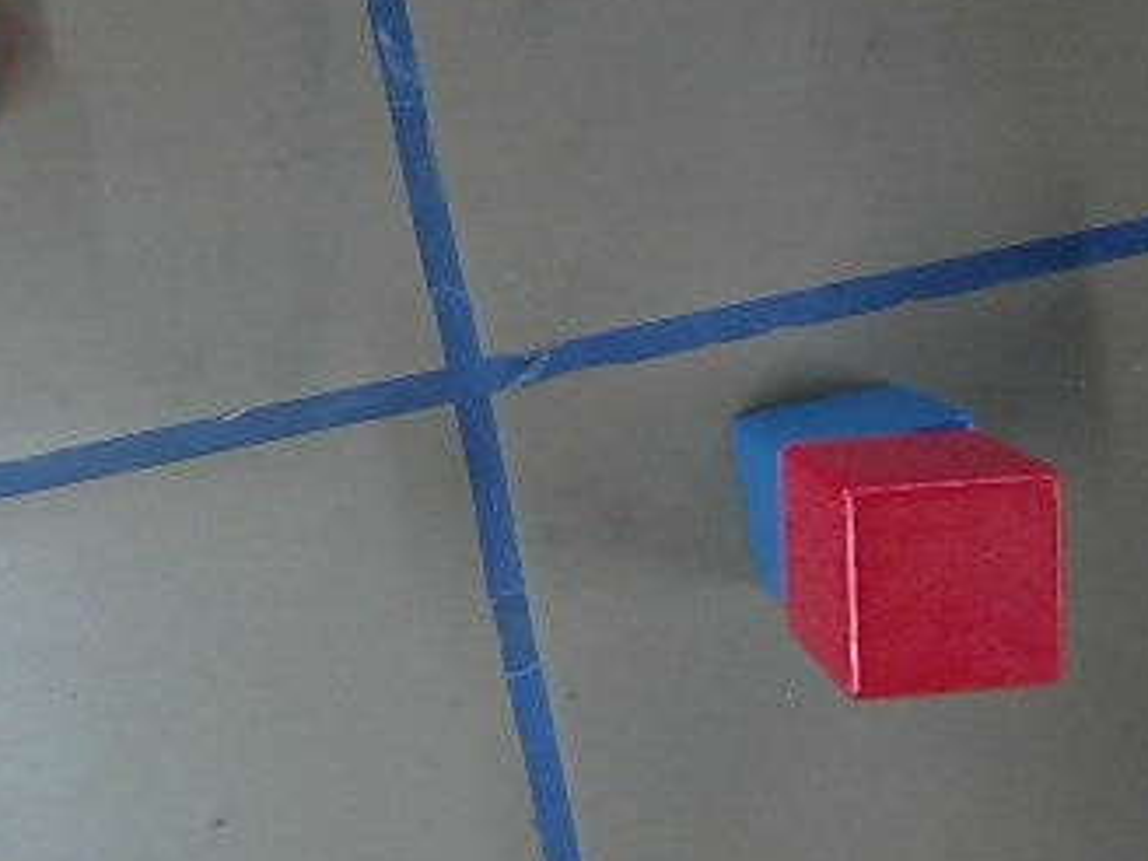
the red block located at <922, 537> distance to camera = 34.8 cm
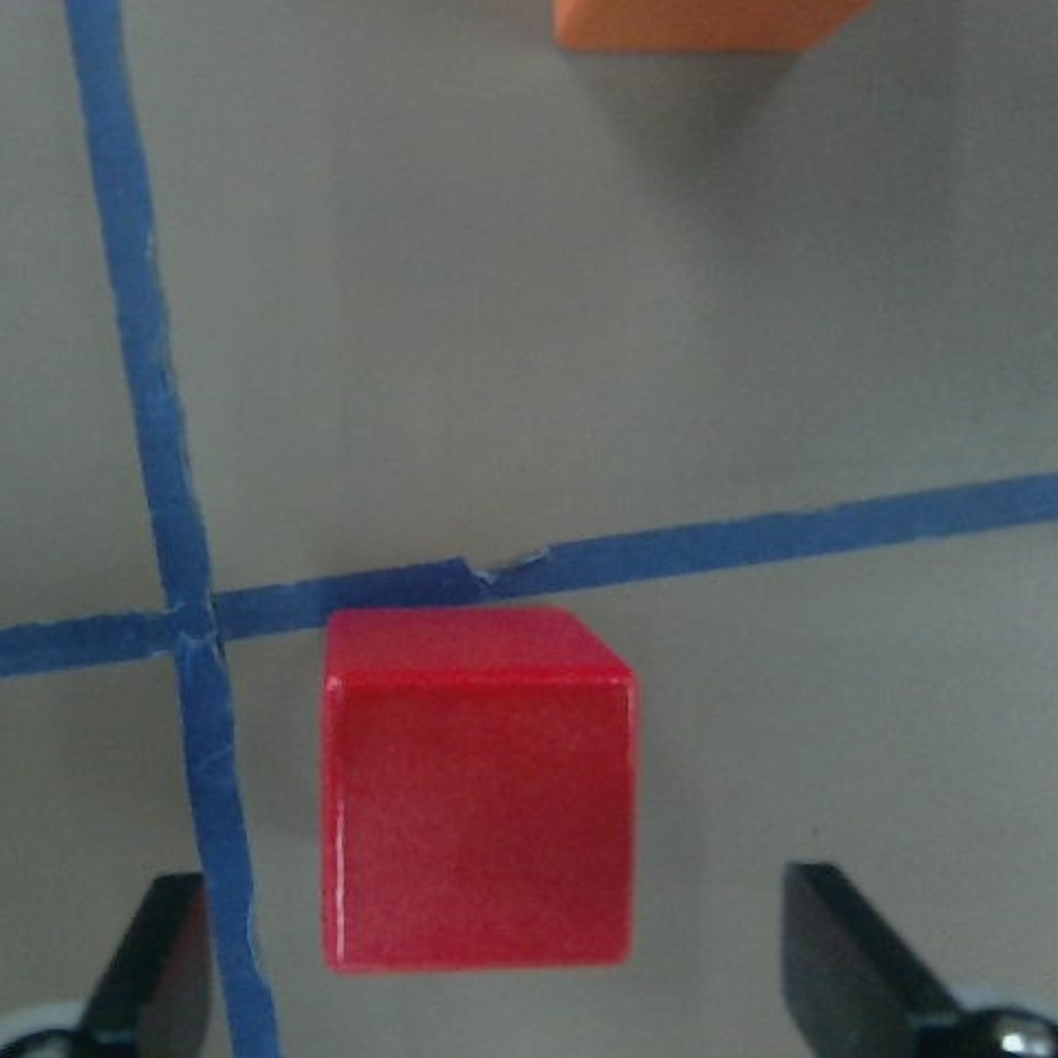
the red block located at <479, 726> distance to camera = 15.3 cm
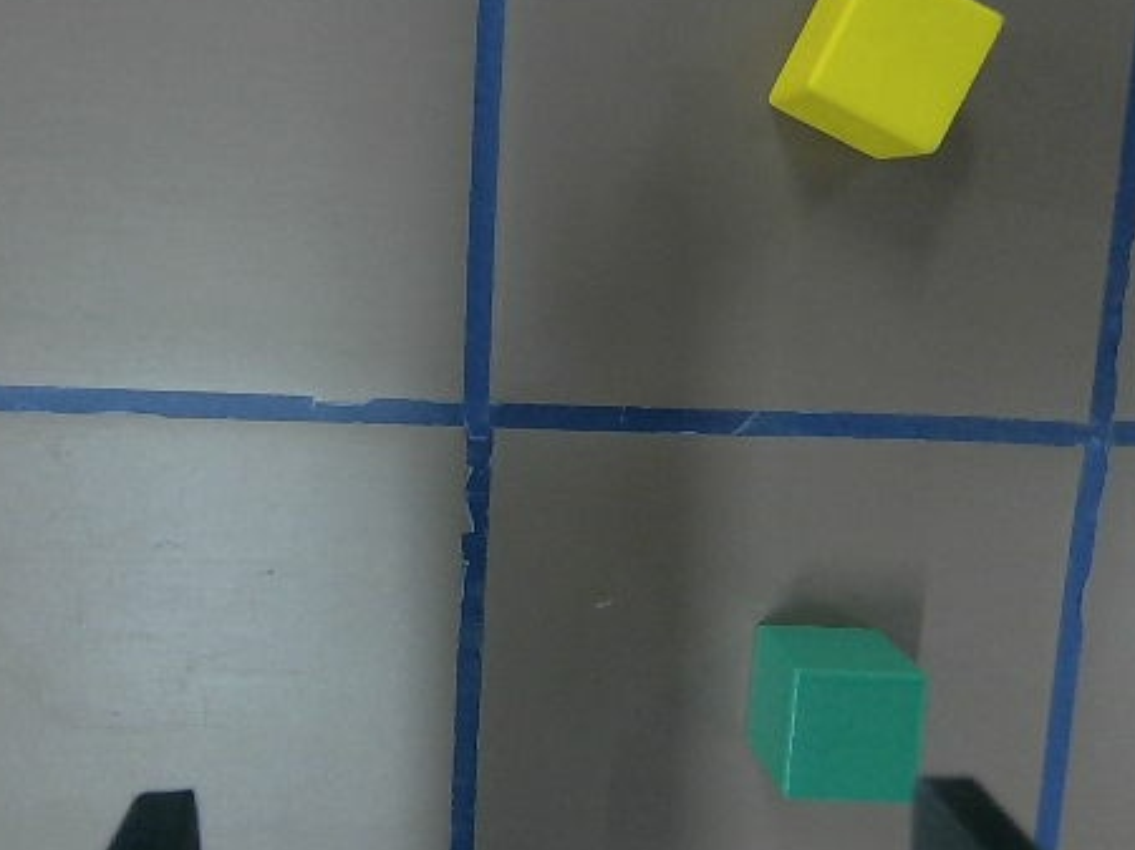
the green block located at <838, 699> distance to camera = 41.6 cm
